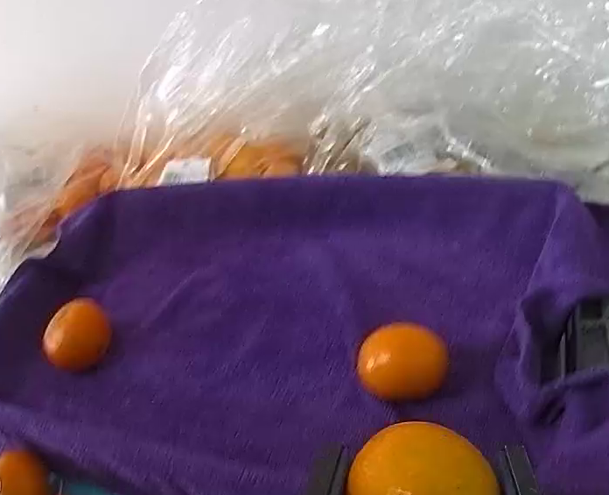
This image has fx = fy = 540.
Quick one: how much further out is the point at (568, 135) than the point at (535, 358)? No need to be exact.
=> Approx. 0.17 m.
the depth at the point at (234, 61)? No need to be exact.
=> Approx. 0.43 m.
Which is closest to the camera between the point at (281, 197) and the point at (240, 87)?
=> The point at (281, 197).
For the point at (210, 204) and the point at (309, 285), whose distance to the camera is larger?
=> The point at (210, 204).
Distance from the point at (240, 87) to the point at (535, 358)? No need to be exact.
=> Approx. 0.33 m.
